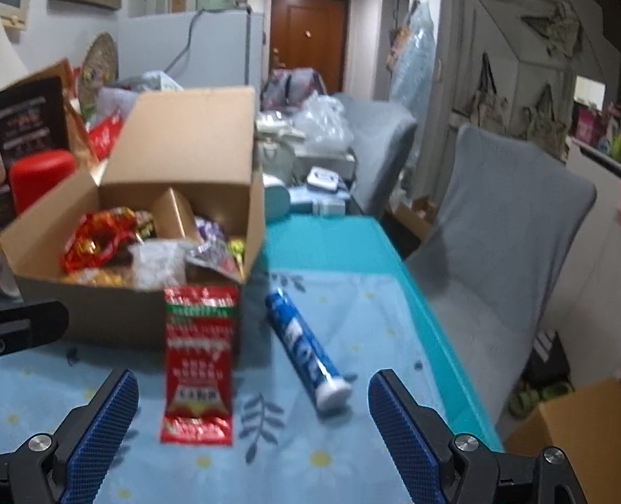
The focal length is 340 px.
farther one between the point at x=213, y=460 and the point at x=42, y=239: the point at x=42, y=239
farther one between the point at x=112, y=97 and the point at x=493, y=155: the point at x=493, y=155
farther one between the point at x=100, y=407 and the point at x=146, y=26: the point at x=146, y=26
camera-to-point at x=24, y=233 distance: 27 cm
